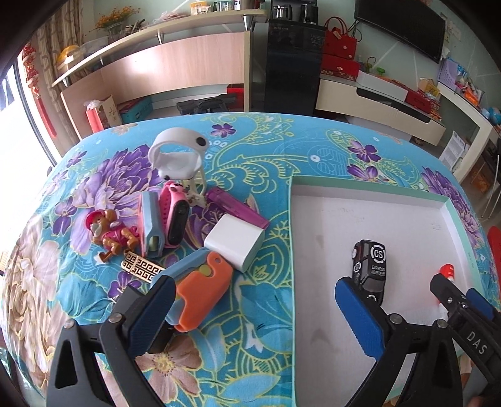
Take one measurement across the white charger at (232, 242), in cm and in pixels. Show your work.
Physical span: about 4.0 cm
Opposite edges: (224, 258), (245, 221)
Apparent span = sqrt((245 - 224)^2 + (258 - 221)^2) = 43 px
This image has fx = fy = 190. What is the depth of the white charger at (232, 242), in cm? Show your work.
Depth = focal length * physical span / apparent span = 190 * 4.0 / 43 = 17.7 cm
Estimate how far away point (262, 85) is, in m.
1.17
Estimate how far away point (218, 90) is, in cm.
126.4
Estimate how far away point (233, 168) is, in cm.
25.2
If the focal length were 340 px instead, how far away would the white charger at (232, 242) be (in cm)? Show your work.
Depth = focal length * physical span / apparent span = 340 * 4.0 / 43 = 31.6 cm
